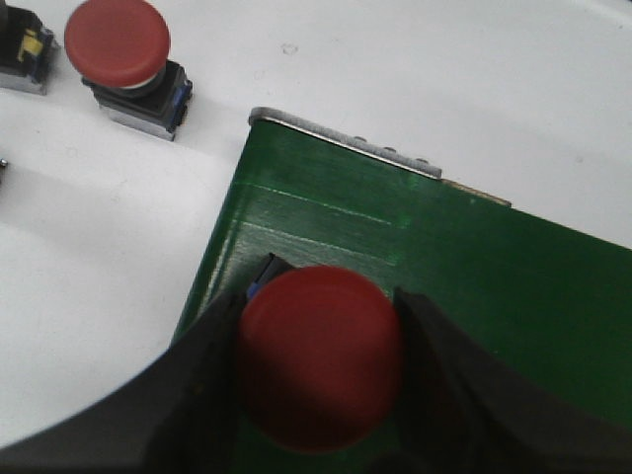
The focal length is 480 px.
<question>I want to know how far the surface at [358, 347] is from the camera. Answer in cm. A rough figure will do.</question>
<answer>11 cm</answer>
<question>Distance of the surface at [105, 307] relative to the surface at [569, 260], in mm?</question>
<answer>212 mm</answer>
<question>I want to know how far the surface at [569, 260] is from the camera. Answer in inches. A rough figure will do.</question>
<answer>8 in</answer>
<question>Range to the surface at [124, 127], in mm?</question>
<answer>253 mm</answer>
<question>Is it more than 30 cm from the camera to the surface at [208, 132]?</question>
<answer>no</answer>
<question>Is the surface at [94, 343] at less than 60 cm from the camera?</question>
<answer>yes</answer>
